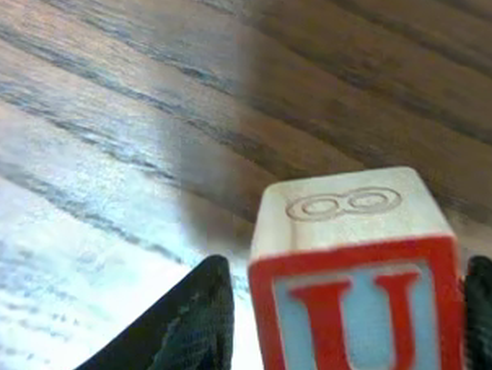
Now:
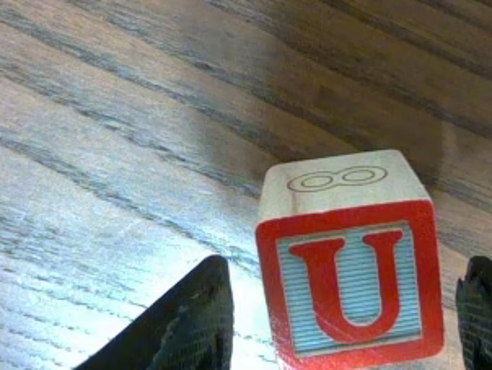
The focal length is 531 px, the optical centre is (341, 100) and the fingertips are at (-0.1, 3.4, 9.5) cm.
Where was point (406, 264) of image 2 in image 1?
[423, 311]
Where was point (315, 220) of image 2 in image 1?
[318, 257]
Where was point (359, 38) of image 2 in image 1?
[369, 42]
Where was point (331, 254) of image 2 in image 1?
[336, 298]
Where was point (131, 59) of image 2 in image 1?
[110, 64]
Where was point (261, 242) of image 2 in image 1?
[255, 282]
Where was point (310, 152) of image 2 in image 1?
[312, 169]
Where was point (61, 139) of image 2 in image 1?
[33, 153]
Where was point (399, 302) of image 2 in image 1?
[415, 355]
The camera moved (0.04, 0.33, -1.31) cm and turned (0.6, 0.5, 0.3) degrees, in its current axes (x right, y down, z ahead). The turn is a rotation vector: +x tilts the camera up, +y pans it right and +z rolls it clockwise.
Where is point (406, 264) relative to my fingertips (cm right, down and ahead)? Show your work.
In image 1: (423, 311)
Lens distortion: small
With the camera's turn undone = (423, 311) rotated by (-0.6, -0.5, -0.3) degrees = (420, 317)
Shift in y = 317 - 264 = 53 px
Pixels from centre = 317 - 100 = 217 px
Depth = (focal length * move down - pixels from centre * move ahead) / shift = (531 * 0.33 - 217 * (-1.31)) / 53 = (175.23 - (-284.27)) / 53 = 459.5 / 53 = 8.7 cm
Right of the camera = (x - centre x) * depth / focal length = (406 - 341) * 8.7 / 531 = 1.1 cm
Down from the camera = (y - centre y) * depth / focal length = (264 - 100) * 8.7 / 531 = 2.7 cm
Offset = (right, down, depth) - fingertips = (1.1, 2.7, 8.7) - (-0.1, 3.4, 9.5) = (1.2, -0.7, -0.8) cm
Between the fingers? yes
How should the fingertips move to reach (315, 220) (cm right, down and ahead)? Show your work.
In image 1: (318, 257)
Lens distortion: small
With the camera's turn undone = (318, 257) rotated by (-0.6, -0.5, -0.3) degrees = (314, 263)
Shift in y = 263 - 220 = 43 px
Pixels from centre = 263 - 100 = 163 px
Depth = (focal length * move down - pixels from centre * move ahead) / shift = (531 * 0.33 - 163 * (-1.31)) / 43 = (175.23 - (-213.53)) / 43 = 388.76 / 43 = 9.0 cm
Right of the camera = (x - centre x) * depth / focal length = (315 - 341) * 9.0 / 531 = -0.4 cm
Down from the camera = (y - centre y) * depth / focal length = (220 - 100) * 9.0 / 531 = 2.0 cm
Offset = (right, down, depth) - fingertips = (-0.4, 2.0, 9.0) - (-0.1, 3.4, 9.5) = (-0.3, -1.4, -0.5) cm
Between the fingers? maybe
